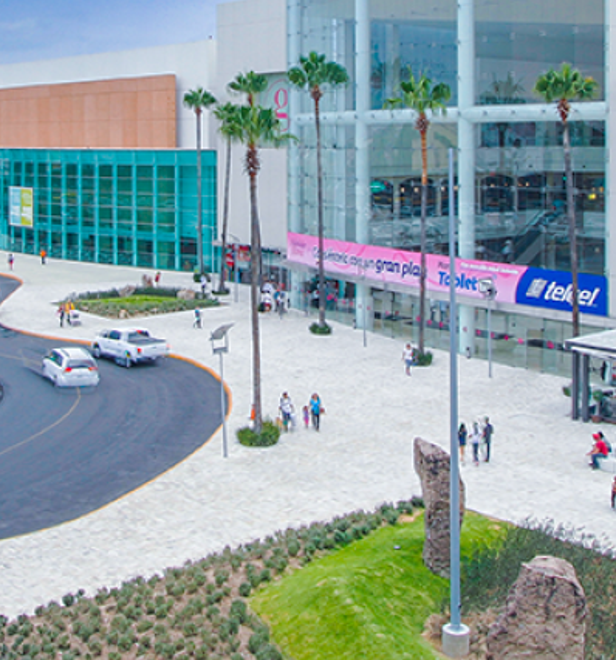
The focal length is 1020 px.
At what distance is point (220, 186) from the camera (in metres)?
76.1

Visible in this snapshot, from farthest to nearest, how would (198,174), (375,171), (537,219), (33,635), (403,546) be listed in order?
1. (198,174)
2. (375,171)
3. (537,219)
4. (403,546)
5. (33,635)

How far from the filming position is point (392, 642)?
57.9 feet

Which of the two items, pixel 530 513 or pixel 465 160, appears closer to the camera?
pixel 530 513

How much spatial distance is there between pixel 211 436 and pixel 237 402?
4502 millimetres

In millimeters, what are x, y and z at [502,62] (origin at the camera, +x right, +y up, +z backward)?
(8639, 11900, -45607)

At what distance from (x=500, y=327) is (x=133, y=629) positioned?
30.3 m

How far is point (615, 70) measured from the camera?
3884cm

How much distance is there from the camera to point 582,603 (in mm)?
15044

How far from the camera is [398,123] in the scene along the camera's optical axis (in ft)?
169

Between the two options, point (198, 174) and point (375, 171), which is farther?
point (198, 174)

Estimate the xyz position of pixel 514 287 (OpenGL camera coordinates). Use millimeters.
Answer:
(8775, 1829, -43994)

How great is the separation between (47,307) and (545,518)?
43.3 m

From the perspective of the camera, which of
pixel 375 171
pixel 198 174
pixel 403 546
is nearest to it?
pixel 403 546

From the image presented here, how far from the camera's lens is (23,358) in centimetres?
4787

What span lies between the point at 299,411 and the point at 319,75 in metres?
20.0

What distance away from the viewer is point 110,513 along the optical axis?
26407 millimetres

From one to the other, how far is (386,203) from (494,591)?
3488cm

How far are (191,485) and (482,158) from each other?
24.3 metres

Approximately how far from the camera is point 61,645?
1870 cm

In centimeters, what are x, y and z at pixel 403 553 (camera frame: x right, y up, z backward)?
(205, -483, -2244)

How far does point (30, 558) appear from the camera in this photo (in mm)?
23301

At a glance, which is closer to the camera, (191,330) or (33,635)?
(33,635)
